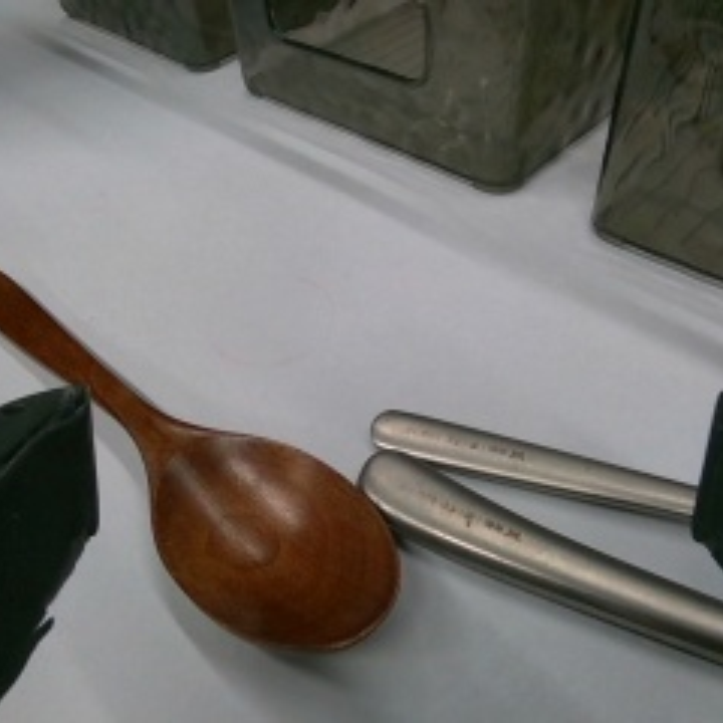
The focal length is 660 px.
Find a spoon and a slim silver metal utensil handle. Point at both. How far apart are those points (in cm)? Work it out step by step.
Spoon: pixel (272, 534), depth ≈ 13.0 cm
Slim silver metal utensil handle: pixel (438, 513), depth ≈ 14.5 cm
Difference in the image plane ≈ 3.5 cm
Depth difference = 14.5 - 13.0 = 1.5 cm
Distance = √(difference in the image plane² + depth difference²) = √(3.5² + 1.5²) = 3.8 cm
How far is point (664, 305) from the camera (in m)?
0.186
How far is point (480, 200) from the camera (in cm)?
22.9
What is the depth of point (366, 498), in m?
0.141
